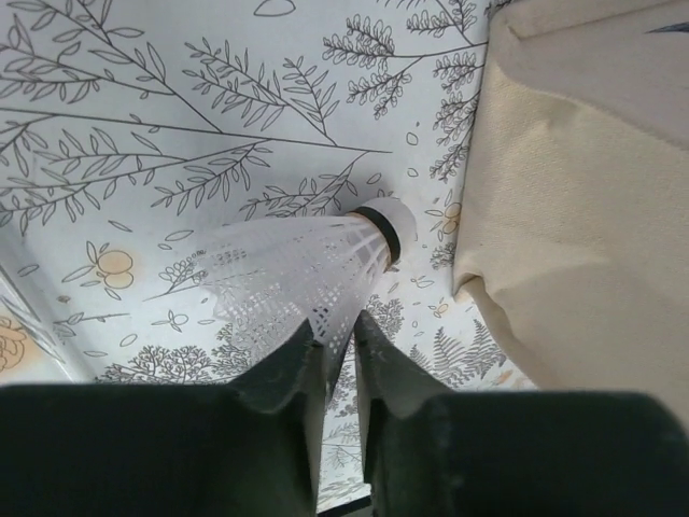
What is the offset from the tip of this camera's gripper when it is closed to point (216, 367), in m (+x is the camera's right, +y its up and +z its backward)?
(-0.057, -0.029, -0.042)

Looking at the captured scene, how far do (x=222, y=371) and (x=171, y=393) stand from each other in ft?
0.558

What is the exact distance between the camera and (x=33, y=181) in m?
0.112

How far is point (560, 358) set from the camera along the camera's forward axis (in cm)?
19.3

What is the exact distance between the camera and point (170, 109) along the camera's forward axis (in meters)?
0.117

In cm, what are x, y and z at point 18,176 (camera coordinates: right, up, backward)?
(-8.7, 2.3, -11.0)

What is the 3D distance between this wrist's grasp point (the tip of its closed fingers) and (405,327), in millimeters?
101

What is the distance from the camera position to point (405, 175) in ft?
0.560

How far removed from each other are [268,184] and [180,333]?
72mm

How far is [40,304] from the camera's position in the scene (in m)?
0.134

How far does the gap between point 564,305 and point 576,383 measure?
0.037 meters

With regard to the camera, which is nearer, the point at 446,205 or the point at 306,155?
the point at 306,155

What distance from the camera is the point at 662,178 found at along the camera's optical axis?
0.392 feet

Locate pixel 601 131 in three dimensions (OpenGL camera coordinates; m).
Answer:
(0.080, 0.041, -0.131)

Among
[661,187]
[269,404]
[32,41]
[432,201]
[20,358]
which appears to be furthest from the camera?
[432,201]

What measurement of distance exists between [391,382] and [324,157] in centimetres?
9.2

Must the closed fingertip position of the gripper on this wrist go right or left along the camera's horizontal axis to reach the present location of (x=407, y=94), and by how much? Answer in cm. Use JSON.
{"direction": "right", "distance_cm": 2.4}

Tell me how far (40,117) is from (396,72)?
105 mm

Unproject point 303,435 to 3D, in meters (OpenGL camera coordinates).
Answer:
(-0.008, -0.032, -0.076)

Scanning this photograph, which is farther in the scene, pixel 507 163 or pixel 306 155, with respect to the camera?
pixel 507 163

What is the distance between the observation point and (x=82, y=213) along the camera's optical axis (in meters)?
0.123

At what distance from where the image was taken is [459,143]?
17.3 cm

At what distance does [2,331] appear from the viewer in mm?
134

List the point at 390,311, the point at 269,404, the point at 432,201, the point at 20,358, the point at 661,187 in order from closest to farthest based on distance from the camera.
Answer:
the point at 269,404 < the point at 661,187 < the point at 20,358 < the point at 432,201 < the point at 390,311

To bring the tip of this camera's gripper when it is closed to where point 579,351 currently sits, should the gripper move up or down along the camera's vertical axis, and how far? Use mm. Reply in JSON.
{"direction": "down", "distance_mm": 20}

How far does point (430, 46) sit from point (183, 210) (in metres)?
0.099

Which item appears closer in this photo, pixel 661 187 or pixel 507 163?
pixel 661 187
